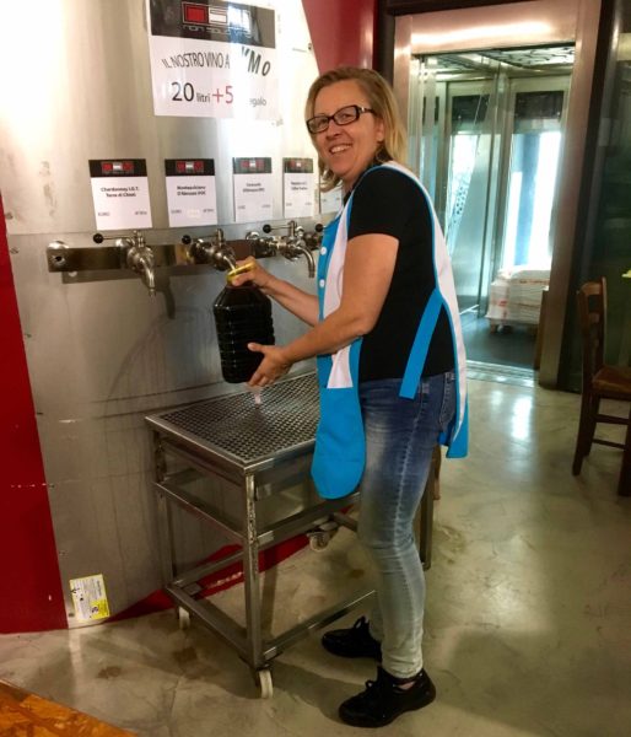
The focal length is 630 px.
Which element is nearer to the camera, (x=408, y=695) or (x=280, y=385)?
(x=408, y=695)

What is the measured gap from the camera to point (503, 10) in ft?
10.4

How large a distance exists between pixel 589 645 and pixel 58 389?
1693mm

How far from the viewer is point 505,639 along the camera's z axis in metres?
1.89

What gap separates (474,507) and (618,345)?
187 centimetres

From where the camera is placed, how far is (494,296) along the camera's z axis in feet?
16.6

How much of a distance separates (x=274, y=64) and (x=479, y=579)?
178 centimetres

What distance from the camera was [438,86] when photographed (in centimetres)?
495

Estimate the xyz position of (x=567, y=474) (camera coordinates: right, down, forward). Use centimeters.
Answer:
(116, 49, 291)

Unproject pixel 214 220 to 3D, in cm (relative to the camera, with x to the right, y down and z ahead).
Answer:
(-29, -42, 181)

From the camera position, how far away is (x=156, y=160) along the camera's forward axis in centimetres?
168

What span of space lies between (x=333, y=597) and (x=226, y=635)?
1.55 feet

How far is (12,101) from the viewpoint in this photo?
4.87 feet

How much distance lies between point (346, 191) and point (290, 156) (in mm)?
589

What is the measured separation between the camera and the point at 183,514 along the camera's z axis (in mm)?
1973

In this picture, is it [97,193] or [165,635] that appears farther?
[165,635]

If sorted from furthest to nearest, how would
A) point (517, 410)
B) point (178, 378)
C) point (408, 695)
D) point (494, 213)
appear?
point (494, 213) → point (517, 410) → point (178, 378) → point (408, 695)

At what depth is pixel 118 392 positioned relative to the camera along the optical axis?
179 centimetres

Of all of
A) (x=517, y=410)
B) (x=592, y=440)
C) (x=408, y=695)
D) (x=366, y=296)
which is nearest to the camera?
(x=366, y=296)

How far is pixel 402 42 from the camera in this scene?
2.93 m

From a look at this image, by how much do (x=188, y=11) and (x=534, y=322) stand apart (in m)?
3.97

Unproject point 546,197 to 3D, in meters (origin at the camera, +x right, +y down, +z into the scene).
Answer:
(1.92, -1.42, 5.25)

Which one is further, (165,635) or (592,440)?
(592,440)
